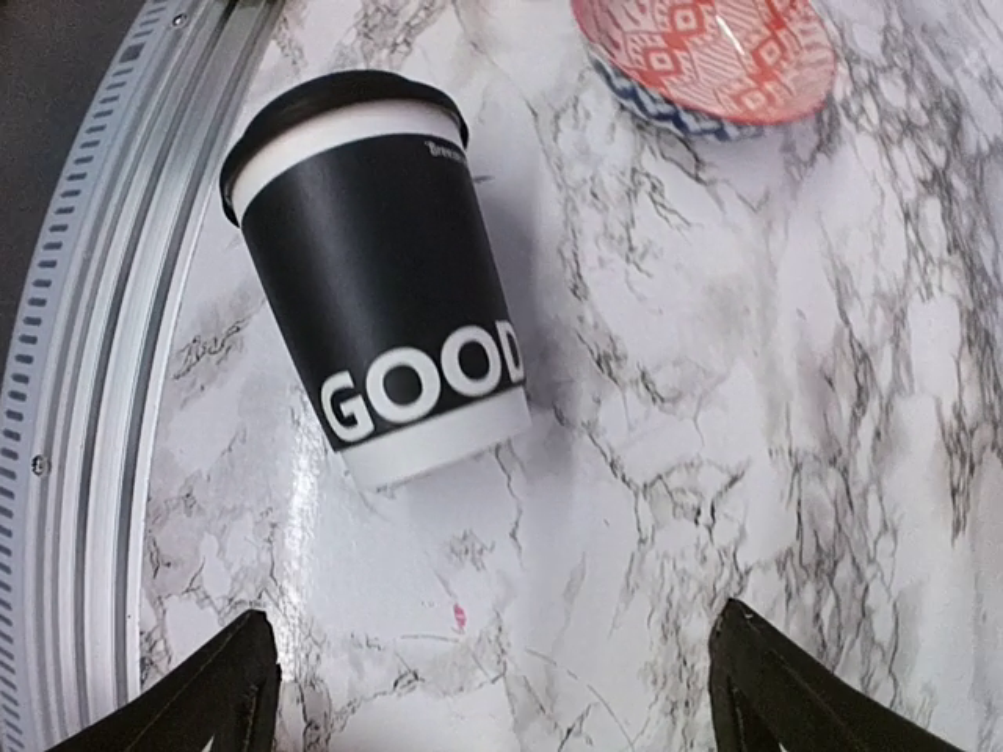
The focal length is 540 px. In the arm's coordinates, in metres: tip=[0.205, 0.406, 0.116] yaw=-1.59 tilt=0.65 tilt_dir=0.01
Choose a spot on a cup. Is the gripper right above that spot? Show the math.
Cup: at (347, 184)
Spot straight below the gripper: (497, 564)
Gap right in the picture ≈ -0.039 m
Gap up in the picture ≈ 0.109 m
Picture right, in the arm's axes = (cos(yaw), sin(yaw)) = (cos(-1.59), sin(-1.59)) = (-0.019, -1.000)
Picture up, in the arm's axes = (-sin(yaw), cos(yaw)) = (1.000, -0.019)
Move = gap right * picture right + gap up * picture up = -0.039 * (-0.019, -1.000) + 0.109 * (1.000, -0.019) = (0.110, 0.037) m
New position = tip + move = (0.205, 0.406) + (0.110, 0.037) = (0.315, 0.443) m
Distance to move = sqrt(0.110^2 + 0.037^2) = 0.116 m
Lined up (within 0.02 m)? 0.116 >= 0.02, so no
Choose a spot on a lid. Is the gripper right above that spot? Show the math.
Lid: at (322, 94)
Spot straight below the gripper: (497, 564)
Gap right in the picture ≈ -0.049 m
Gap up in the picture ≈ 0.138 m
Picture right, in the arm's axes = (cos(yaw), sin(yaw)) = (cos(-1.59), sin(-1.59)) = (-0.019, -1.000)
Picture up, in the arm's axes = (-sin(yaw), cos(yaw)) = (1.000, -0.019)
Move = gap right * picture right + gap up * picture up = -0.049 * (-0.019, -1.000) + 0.138 * (1.000, -0.019) = (0.139, 0.046) m
New position = tip + move = (0.205, 0.406) + (0.139, 0.046) = (0.344, 0.452) m
Distance to move = sqrt(0.139^2 + 0.046^2) = 0.146 m
Lined up (within 0.02 m)? 0.146 >= 0.02, so no
